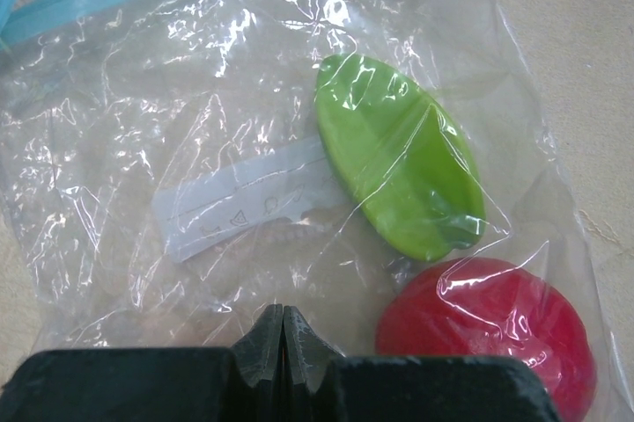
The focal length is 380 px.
What width must the gripper clear to close on the green leaf?
a) 7.1 cm
b) 2.9 cm
c) 1.8 cm
d) 4.5 cm
Answer:
d)
Compute the real length of the green leaf.
a) 4.2 cm
b) 9.3 cm
Answer:
b)
At what distance from the camera does the green leaf appear?
a) 25.4 cm
b) 14.1 cm
Answer:
b)
